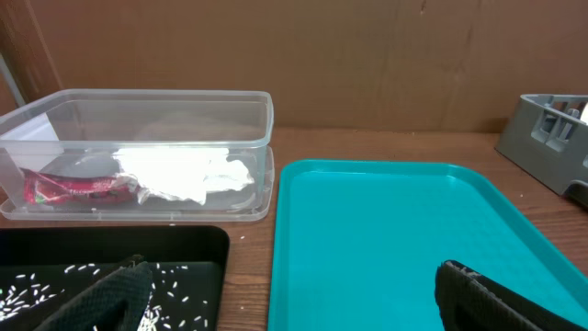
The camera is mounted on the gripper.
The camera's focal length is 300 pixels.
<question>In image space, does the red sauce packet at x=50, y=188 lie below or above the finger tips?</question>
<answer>above</answer>
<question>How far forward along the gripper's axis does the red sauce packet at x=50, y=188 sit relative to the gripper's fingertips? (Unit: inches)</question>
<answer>8.7 in</answer>
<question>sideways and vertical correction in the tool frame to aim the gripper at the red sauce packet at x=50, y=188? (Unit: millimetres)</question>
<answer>281 mm to the left / 99 mm down</answer>
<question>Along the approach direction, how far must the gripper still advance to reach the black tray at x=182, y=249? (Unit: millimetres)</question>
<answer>159 mm</answer>
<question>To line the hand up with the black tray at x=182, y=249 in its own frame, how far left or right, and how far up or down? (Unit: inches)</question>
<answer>4.4 in to the left / 5.2 in down</answer>
